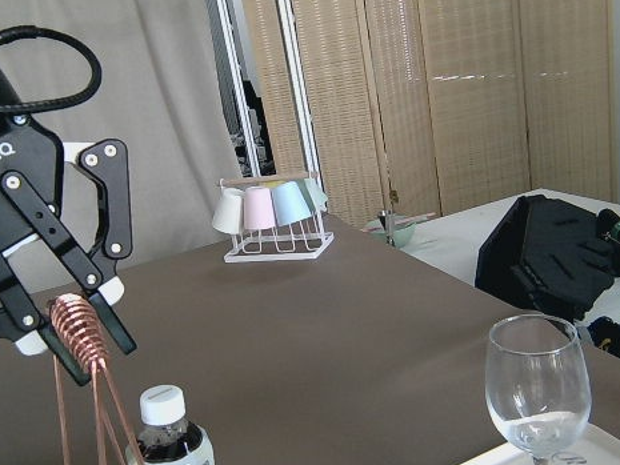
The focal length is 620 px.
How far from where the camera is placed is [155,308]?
120.5 cm

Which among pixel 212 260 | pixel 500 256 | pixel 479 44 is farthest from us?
pixel 479 44

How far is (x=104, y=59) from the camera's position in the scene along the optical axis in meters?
1.949

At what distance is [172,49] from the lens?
78.59 inches

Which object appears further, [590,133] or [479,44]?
[590,133]

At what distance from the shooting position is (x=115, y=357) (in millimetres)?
1022

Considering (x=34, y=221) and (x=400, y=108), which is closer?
(x=34, y=221)

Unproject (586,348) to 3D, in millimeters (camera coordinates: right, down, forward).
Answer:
(356, 150, 798)

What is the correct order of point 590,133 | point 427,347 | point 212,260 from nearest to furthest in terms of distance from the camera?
1. point 427,347
2. point 212,260
3. point 590,133

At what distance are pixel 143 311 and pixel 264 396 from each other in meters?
0.466

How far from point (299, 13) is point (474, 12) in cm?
73.9

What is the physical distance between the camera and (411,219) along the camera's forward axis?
1603 millimetres

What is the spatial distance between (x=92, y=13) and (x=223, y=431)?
1583mm

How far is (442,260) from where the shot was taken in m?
1.455

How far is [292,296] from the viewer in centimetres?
114.1

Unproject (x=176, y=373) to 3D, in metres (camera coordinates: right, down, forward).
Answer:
(-0.203, 0.215, 0.927)

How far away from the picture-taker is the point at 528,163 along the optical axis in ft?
8.274

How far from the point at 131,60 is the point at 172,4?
22.1 centimetres

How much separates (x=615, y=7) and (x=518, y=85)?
0.541 meters

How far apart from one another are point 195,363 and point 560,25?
6.948 feet

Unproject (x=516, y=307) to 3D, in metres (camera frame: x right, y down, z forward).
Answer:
(0.331, 0.120, 0.989)

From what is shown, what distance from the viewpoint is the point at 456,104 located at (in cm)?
239.3

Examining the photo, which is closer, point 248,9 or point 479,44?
point 248,9
